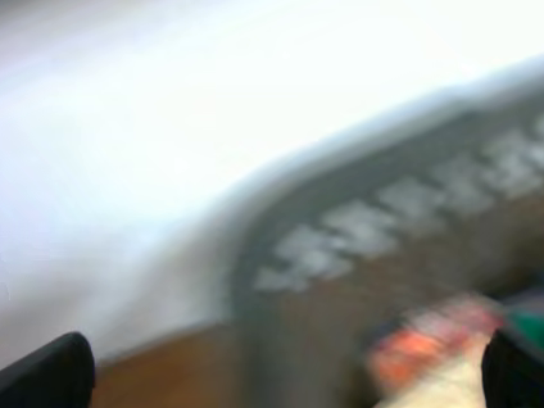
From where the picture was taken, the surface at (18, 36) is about 29 centimeters away.
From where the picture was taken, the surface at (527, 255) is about 34 centimeters away.
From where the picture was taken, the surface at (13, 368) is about 8 centimeters away.
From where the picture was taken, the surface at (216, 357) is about 50 centimeters away.
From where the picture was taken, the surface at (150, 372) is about 52 centimeters away.
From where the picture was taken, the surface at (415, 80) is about 37 centimeters away.
